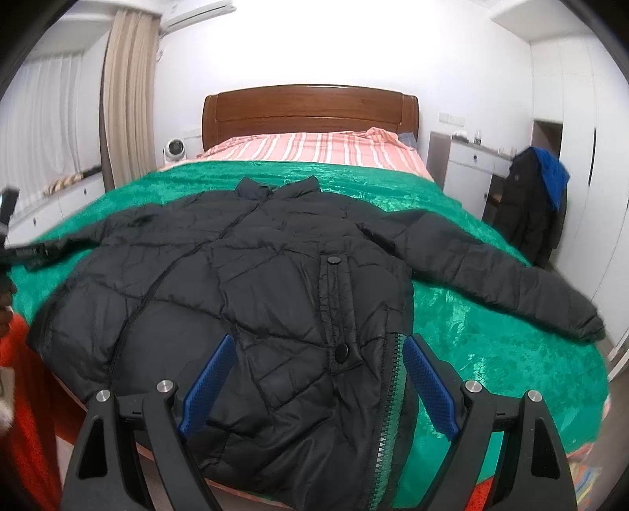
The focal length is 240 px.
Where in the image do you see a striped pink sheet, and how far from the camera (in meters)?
[315, 151], 1.376 meters

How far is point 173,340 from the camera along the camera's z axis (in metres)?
0.162

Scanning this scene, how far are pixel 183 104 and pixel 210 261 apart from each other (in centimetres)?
239.8

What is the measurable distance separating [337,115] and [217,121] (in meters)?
1.033

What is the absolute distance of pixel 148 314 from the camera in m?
0.178

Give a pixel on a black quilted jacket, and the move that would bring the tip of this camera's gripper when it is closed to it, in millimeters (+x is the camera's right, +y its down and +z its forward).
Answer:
(283,299), offset (-30, -10, 84)

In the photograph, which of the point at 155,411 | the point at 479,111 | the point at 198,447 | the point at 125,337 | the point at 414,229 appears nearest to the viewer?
the point at 155,411

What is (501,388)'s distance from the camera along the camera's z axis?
0.160 metres

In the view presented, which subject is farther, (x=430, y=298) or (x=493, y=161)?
(x=493, y=161)

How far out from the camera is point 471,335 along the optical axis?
221mm

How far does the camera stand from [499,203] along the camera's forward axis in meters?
1.313

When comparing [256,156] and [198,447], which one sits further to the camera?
[256,156]

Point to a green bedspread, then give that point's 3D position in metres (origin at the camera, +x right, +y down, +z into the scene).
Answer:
(488,354), at (0.183, 0.090, 0.196)

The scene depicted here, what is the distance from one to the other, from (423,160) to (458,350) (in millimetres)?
2031

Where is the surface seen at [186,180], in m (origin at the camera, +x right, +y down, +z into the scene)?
(-0.484, -0.333, 0.766)

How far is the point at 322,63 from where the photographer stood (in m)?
1.429

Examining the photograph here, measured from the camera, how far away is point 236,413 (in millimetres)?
137

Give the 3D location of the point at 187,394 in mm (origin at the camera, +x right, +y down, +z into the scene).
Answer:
(-43, 42, 65)

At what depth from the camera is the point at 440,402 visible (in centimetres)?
6.6

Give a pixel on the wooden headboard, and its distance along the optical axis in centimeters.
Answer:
(311,113), 162.1 centimeters

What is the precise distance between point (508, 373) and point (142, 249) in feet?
1.558
